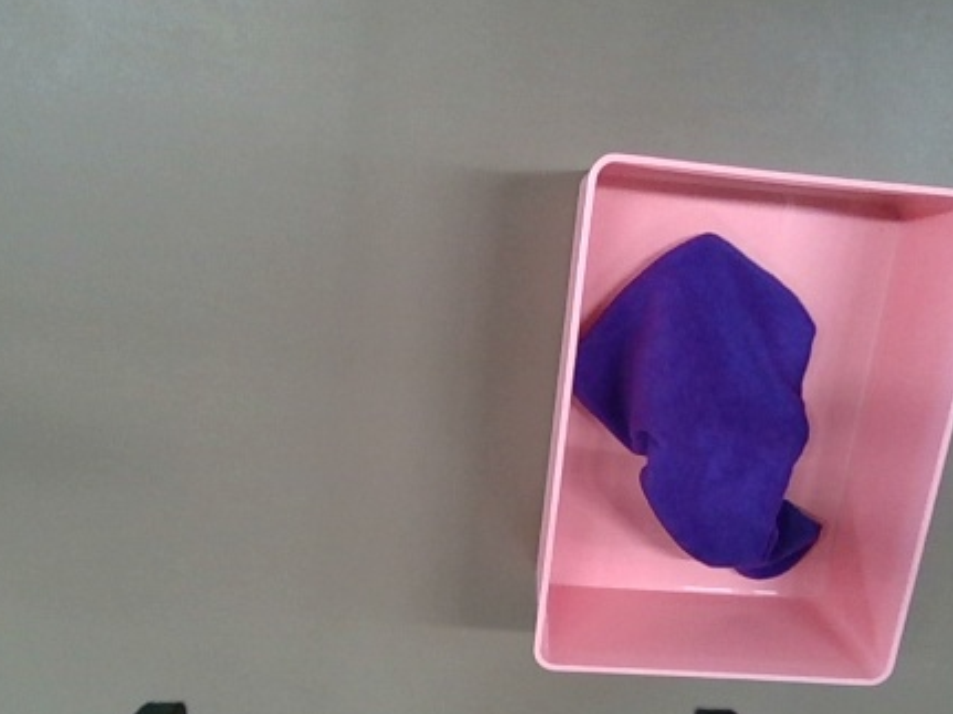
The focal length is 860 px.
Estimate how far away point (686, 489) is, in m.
0.582
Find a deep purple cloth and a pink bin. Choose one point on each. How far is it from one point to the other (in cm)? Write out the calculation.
Deep purple cloth: pixel (693, 361), depth ≈ 56.9 cm
Pink bin: pixel (889, 261), depth ≈ 58.6 cm
Difference across the image ≈ 15.6 cm
Depth difference = 58.6 - 56.9 = 1.7 cm
Distance = sqrt(difference across the image^2 + depth difference^2) = sqrt(15.6^2 + 1.7^2) = 15.7 cm
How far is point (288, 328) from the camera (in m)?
0.579
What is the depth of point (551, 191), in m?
0.563
